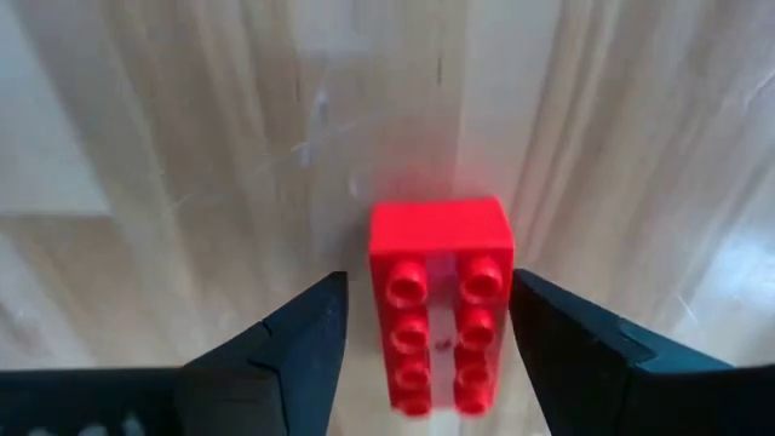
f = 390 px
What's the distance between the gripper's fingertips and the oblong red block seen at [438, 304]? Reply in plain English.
Distance from the claw tips to the oblong red block seen at [438, 304] is estimated at 1.4 cm.
